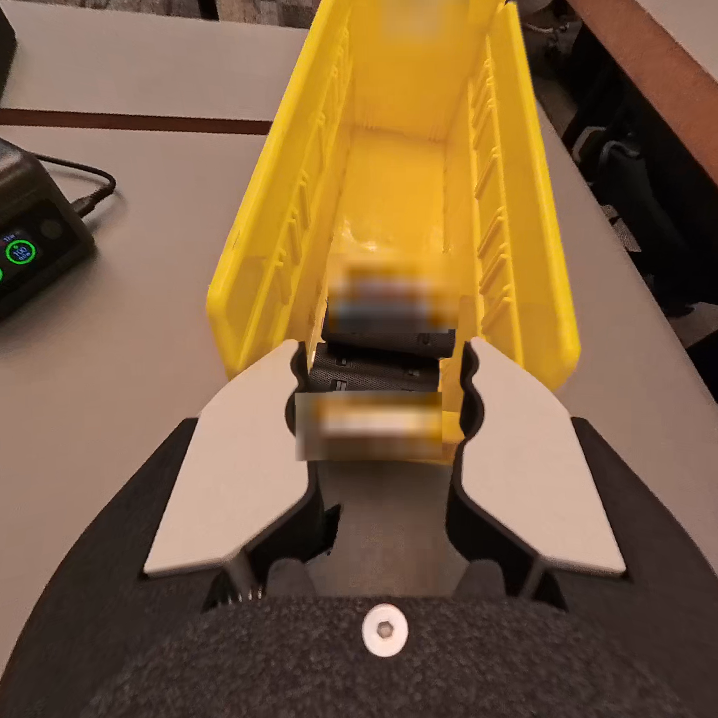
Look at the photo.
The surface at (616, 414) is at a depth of 21.0 cm.
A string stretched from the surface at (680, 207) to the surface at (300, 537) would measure 35.3 cm.
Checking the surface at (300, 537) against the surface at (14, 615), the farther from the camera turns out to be the surface at (14, 615).
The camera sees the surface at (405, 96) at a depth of 29.4 cm.
